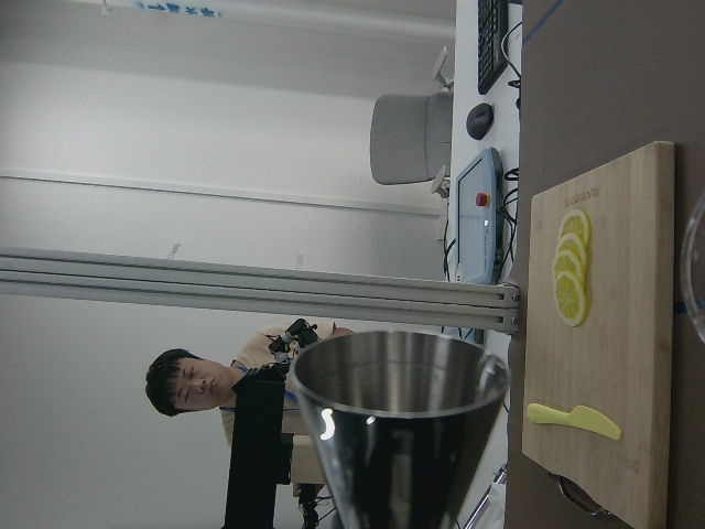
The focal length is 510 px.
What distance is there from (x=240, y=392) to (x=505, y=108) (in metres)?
0.908

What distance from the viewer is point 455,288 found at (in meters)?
0.706

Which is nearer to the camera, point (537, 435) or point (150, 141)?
point (537, 435)

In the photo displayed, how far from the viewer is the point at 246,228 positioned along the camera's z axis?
8.668 feet

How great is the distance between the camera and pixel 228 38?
2748 millimetres

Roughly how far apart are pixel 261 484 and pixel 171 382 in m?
0.599

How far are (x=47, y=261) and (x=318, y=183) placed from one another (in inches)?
83.25

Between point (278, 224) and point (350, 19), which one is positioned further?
point (278, 224)

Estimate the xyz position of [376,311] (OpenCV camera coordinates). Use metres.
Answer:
(0.031, 0.060, 0.696)

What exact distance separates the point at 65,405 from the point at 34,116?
145.0cm

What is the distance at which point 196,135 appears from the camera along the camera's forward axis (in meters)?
2.665

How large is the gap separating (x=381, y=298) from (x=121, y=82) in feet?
8.277

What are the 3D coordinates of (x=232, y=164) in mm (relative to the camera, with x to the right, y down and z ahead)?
(-625, -534, 2668)

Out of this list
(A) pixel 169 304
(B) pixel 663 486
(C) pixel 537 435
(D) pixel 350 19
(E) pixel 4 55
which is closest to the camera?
(B) pixel 663 486

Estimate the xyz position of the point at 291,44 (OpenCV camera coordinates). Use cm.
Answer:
(-33.6, -121.1, 278.5)

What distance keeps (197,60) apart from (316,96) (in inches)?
25.72

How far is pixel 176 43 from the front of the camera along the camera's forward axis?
271.2 centimetres

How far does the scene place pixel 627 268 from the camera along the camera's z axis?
1.534 feet

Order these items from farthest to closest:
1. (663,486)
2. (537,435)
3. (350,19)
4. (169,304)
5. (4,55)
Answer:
(4,55) → (350,19) → (169,304) → (537,435) → (663,486)

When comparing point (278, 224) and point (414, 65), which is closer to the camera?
point (278, 224)

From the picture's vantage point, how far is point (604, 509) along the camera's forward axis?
0.487 meters

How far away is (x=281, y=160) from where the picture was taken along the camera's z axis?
270.3 cm

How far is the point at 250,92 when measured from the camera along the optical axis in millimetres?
2729
